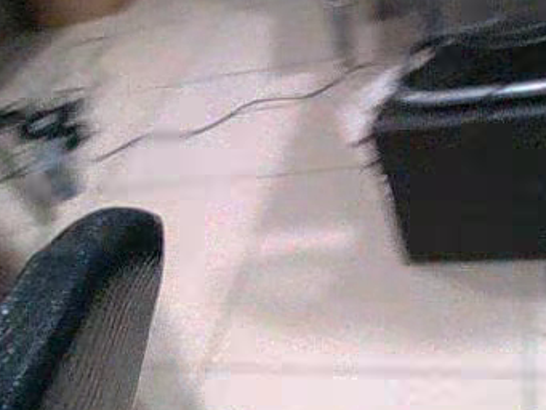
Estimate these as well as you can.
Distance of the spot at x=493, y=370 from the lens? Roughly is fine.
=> Approx. 99cm.
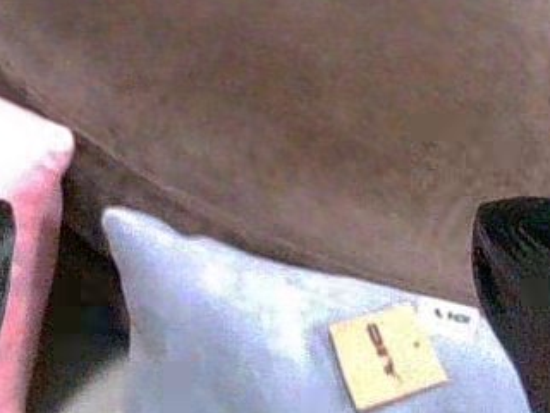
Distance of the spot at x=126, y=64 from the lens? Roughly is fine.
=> Approx. 46cm.
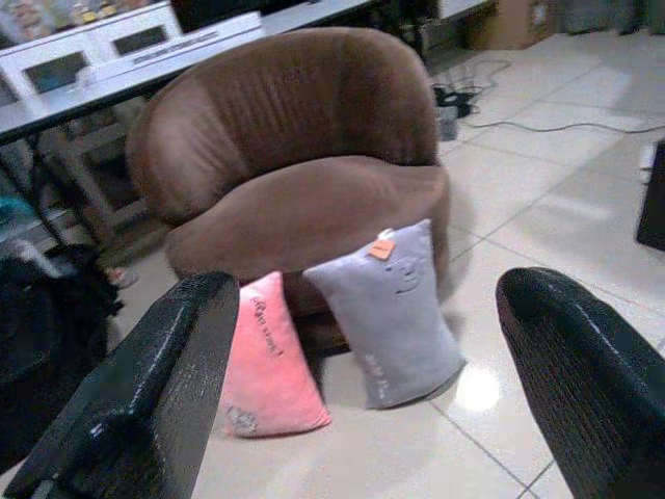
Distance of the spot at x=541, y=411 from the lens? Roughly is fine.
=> Approx. 9cm.
